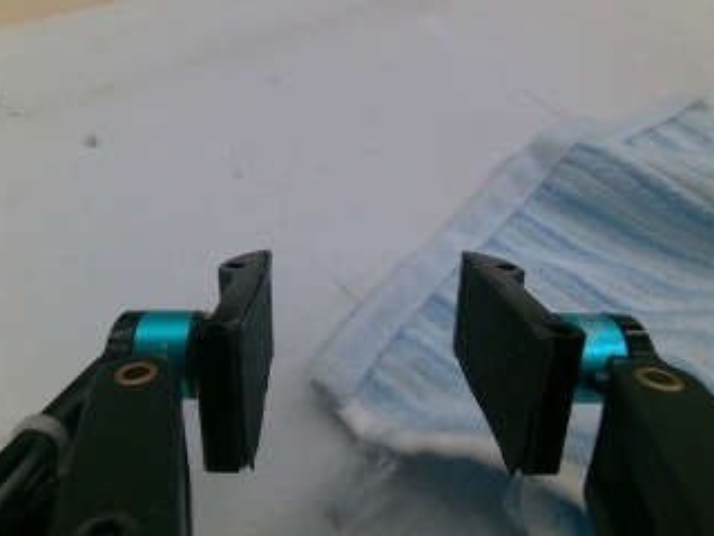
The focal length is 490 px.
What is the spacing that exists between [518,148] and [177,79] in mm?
154

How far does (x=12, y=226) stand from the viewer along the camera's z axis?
0.502ft

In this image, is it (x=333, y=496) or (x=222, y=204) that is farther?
(x=222, y=204)

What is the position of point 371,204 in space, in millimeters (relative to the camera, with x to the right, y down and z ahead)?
(5, -24, 185)

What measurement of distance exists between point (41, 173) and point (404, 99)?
155mm

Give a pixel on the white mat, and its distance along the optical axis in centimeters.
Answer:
(123, 135), 18.5 centimeters

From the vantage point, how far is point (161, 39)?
0.225 m

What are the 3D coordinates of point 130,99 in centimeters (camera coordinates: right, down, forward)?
(-9.6, -7.1, 19.7)

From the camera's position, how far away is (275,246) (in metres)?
0.166

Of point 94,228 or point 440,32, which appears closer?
point 94,228

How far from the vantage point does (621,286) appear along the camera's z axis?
0.594 feet

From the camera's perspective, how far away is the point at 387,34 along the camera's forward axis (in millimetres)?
257

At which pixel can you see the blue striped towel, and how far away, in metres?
[614,235], 0.196 metres

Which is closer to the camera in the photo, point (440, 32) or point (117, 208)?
point (117, 208)

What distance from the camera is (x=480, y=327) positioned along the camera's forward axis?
0.314 ft

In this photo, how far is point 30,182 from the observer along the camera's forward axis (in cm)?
16.5

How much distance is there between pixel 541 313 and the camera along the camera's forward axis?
0.266 feet

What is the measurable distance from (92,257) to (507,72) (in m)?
0.214
